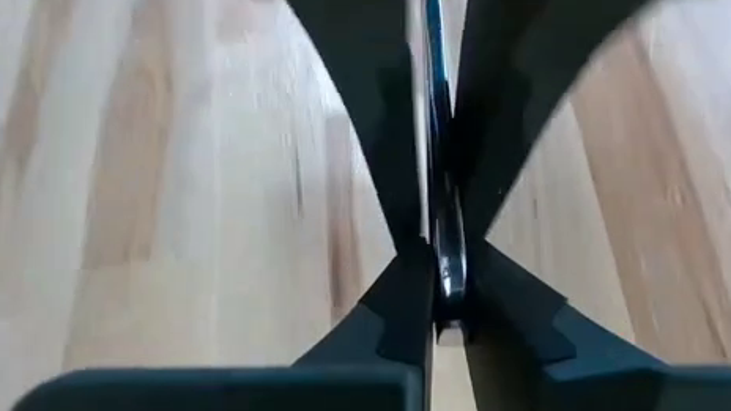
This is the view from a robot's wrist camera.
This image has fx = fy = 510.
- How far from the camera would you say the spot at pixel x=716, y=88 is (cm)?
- 15.1 centimeters
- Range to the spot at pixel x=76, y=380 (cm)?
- 3.5 centimeters
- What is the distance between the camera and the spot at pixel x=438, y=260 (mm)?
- 92 millimeters
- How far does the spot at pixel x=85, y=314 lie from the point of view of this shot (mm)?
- 171 millimeters
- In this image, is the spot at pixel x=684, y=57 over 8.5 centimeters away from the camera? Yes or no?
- yes
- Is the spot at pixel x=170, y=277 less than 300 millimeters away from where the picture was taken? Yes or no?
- yes
